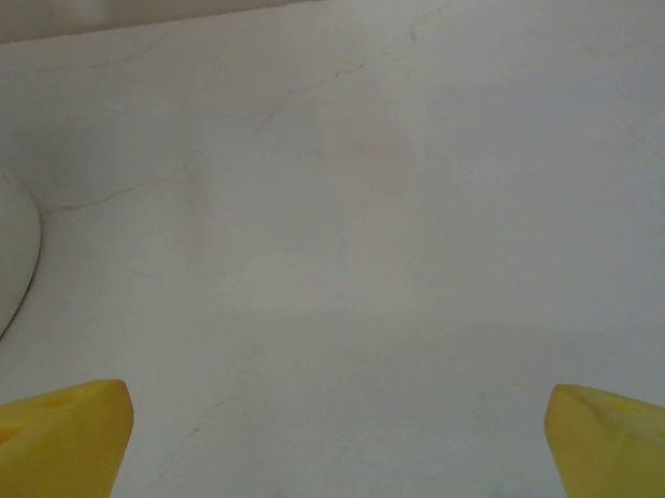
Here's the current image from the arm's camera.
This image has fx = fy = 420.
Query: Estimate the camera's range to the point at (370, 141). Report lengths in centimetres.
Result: 24cm
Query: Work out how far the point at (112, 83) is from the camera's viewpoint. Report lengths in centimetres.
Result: 32cm
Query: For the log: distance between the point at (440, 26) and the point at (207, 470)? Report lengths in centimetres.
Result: 32cm
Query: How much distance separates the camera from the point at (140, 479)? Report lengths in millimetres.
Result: 146mm
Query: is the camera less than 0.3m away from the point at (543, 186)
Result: yes
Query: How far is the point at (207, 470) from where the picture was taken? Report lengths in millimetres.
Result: 145mm
